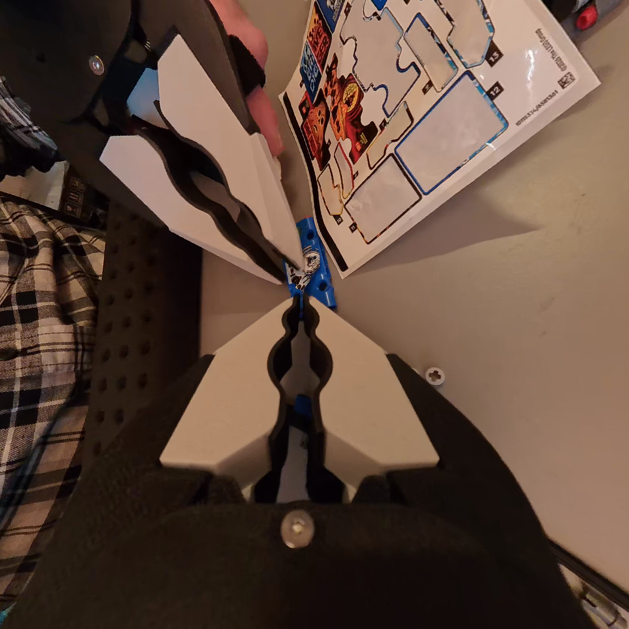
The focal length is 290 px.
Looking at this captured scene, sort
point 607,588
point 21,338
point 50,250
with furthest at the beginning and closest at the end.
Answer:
point 50,250
point 21,338
point 607,588

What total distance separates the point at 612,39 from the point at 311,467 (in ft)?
0.73

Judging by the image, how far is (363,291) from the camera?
5.99 inches

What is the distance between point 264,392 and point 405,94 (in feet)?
0.42

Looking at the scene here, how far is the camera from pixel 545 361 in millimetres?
114

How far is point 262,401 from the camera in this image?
7.6 cm

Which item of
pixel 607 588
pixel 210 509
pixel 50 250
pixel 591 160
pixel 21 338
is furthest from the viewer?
pixel 50 250

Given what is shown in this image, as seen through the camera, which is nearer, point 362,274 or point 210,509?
point 210,509

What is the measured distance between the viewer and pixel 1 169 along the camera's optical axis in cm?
29.9

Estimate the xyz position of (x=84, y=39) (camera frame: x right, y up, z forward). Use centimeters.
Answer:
(-8.7, 10.3, 11.0)

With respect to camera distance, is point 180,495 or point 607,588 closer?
point 180,495

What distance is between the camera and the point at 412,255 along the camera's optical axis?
0.476ft

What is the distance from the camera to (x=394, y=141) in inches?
4.98

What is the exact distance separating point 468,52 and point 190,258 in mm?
180

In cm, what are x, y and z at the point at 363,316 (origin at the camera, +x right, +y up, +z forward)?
(2.5, -0.1, 15.0)

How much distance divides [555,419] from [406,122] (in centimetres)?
12.6

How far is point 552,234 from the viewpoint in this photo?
0.12 m

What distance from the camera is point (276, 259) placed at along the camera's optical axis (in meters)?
0.18

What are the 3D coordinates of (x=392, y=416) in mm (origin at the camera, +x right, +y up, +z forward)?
(20, -26, 74)

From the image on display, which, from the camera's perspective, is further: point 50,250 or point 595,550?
point 50,250

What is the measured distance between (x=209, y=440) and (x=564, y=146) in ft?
0.56

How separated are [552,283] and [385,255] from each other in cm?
6.8

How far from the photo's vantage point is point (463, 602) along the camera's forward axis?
0.04m
